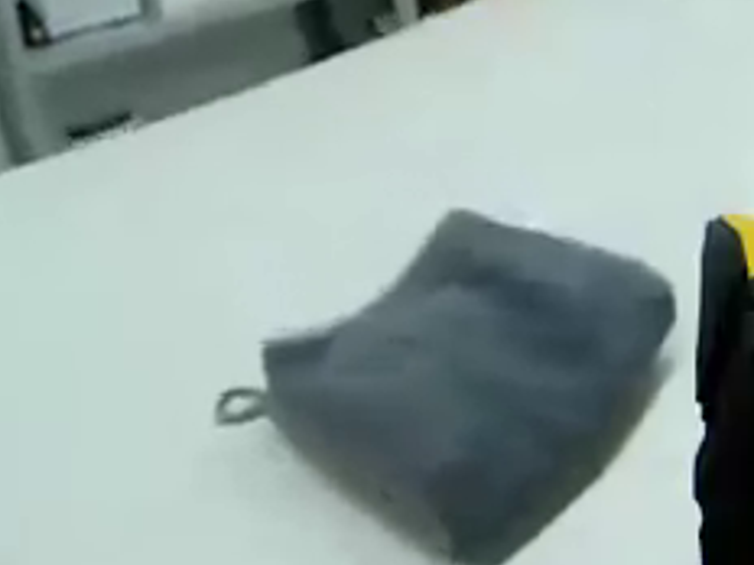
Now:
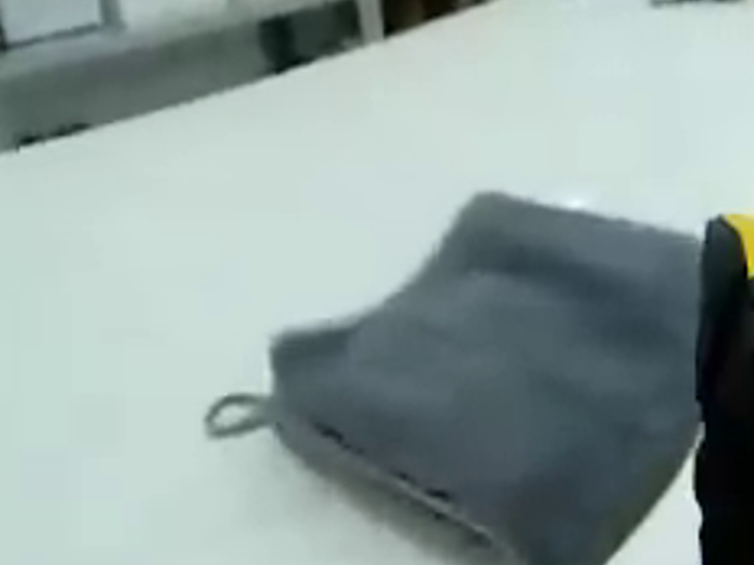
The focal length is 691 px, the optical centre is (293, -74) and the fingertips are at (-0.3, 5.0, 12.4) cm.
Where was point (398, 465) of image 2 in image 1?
[365, 458]
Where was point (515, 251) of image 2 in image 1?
[479, 268]
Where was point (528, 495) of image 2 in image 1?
[460, 480]
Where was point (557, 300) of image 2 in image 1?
[511, 312]
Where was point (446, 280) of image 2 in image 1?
[417, 294]
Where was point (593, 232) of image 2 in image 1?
[547, 251]
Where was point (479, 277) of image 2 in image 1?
[446, 291]
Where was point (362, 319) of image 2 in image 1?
[339, 328]
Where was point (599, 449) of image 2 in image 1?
[516, 441]
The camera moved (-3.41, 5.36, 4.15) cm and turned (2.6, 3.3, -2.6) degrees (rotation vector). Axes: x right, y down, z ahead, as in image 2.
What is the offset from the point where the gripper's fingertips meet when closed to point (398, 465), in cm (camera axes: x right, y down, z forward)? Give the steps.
In image 1: (365, 458)
Lens distortion: too large to triangulate
Depth ~ 19.5 cm
Right of the camera ~ 3.9 cm
Down from the camera ~ 19.9 cm
From the fingertips = (right, down, depth) - fingertips = (3.9, 19.9, 19.5) - (-0.3, 5.0, 12.4) = (4.2, 14.9, 7.1) cm
Between the fingers? no
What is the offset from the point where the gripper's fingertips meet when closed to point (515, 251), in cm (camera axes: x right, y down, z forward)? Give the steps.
In image 1: (479, 268)
Lens distortion: large, but it has little effect on this depth
Corrected for the turn = (479, 268) rotated by (-2.6, -3.3, 2.6) degrees = (424, 310)
Parallax in x = 424 - 515 = -91 px
Pixels from centre = 424 - 293 = 131 px
Depth = (focal length * move right - pixels from centre * move ahead) / parallax = (691 * (-3.41) - 131 * 4.15) / (-91) = (-2356.31 - 543.65) / (-91) = -2899.96 / (-91) = 31.9 cm
Right of the camera ~ 11.6 cm
Down from the camera ~ 17.0 cm
From the fingertips = (right, down, depth) - fingertips = (11.6, 17.0, 31.9) - (-0.3, 5.0, 12.4) = (11.9, 12.0, 19.5) cm
Between the fingers? no
